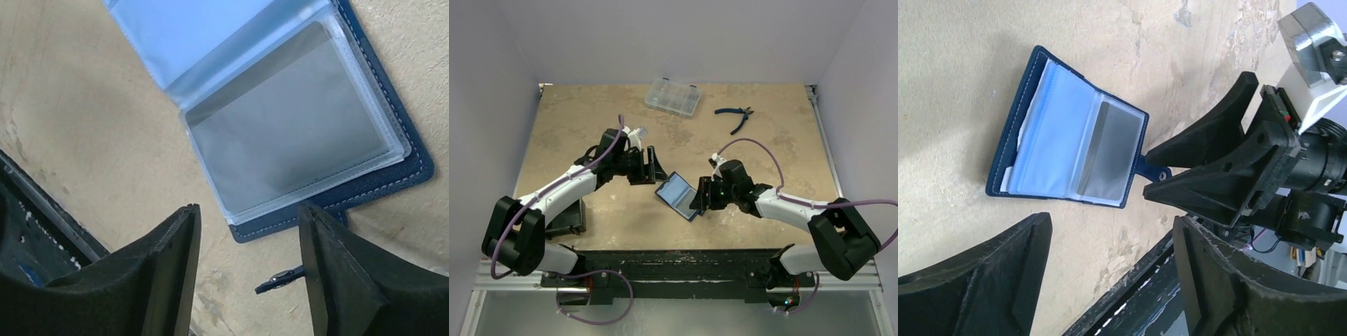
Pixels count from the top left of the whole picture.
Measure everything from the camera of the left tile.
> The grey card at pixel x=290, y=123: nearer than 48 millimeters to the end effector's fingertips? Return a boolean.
true
